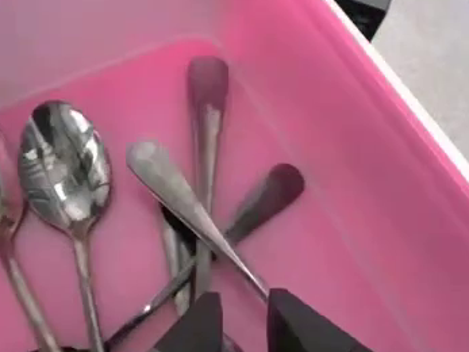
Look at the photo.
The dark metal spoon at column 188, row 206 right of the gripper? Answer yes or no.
No.
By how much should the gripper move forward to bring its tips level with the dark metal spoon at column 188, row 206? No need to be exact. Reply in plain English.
For the fingertips to be even with the dark metal spoon at column 188, row 206, the arm must advance 8 centimetres.
